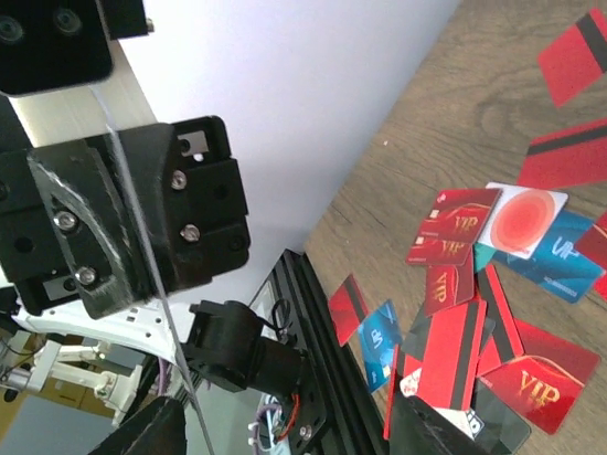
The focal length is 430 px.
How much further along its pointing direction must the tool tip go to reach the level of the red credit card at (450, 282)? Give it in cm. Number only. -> 26.2
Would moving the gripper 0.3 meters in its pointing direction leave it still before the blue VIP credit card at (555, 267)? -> no
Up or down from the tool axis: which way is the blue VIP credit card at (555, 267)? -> down
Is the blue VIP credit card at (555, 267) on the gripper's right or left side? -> right
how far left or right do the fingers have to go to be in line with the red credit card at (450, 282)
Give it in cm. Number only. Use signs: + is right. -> 14.3
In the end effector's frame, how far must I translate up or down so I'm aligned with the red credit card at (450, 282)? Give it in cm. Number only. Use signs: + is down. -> 10.0
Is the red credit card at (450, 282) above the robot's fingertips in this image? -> yes
